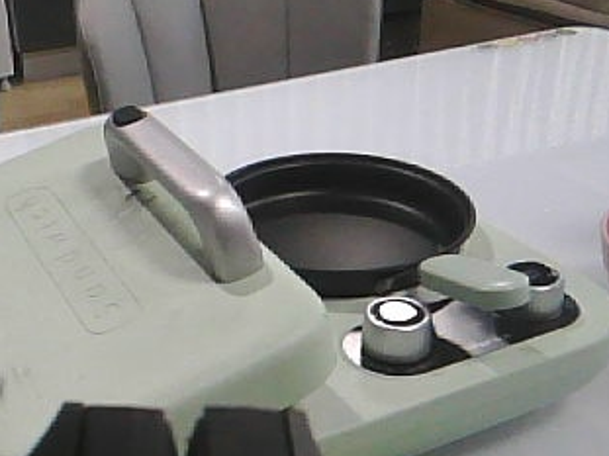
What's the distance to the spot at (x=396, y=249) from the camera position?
59.4 cm

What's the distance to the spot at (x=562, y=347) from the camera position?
49.7 cm

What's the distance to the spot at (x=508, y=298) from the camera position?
46.2 cm

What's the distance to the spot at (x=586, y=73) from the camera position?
107.4 cm

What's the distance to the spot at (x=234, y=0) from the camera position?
147.7 cm

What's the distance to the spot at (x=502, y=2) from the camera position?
185.6 cm

